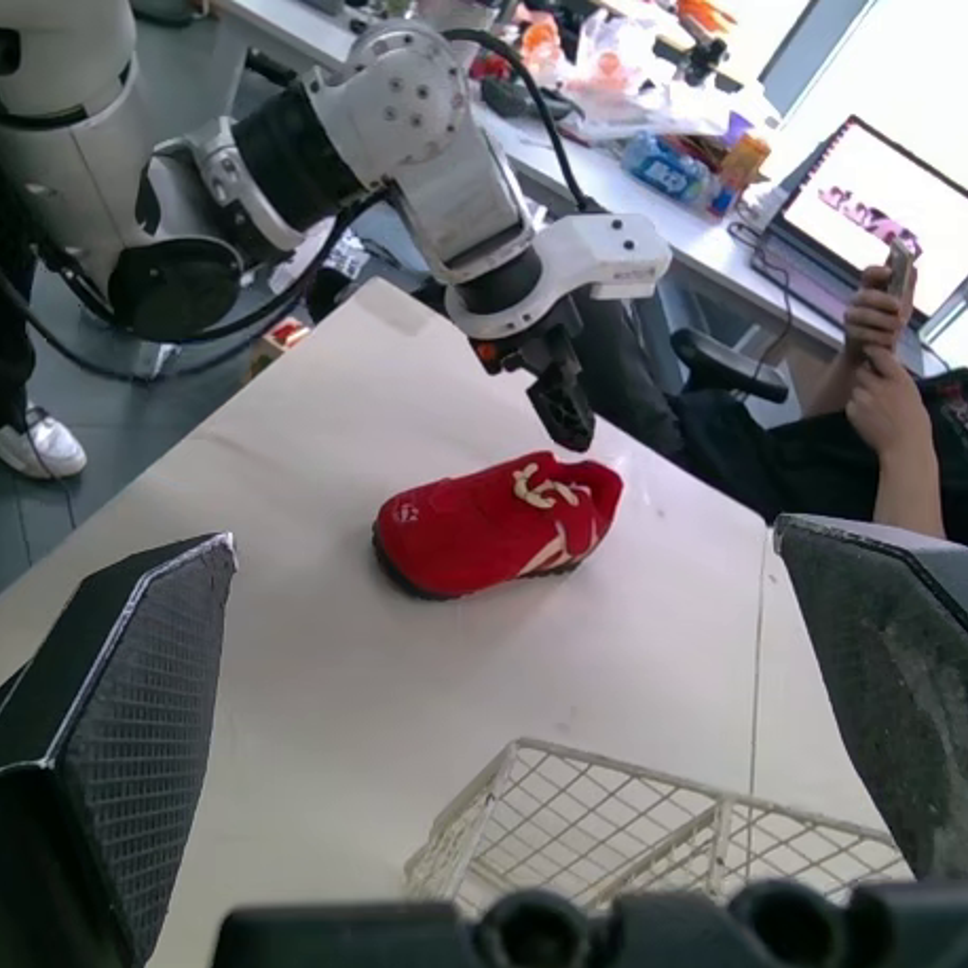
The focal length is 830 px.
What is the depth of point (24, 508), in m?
1.262
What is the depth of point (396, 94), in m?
0.341
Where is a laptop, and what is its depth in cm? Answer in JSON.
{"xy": [867, 191], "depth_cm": 150.3}
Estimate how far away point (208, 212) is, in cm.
37.8
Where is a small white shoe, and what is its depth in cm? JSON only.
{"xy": [41, 453], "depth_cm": 129.3}
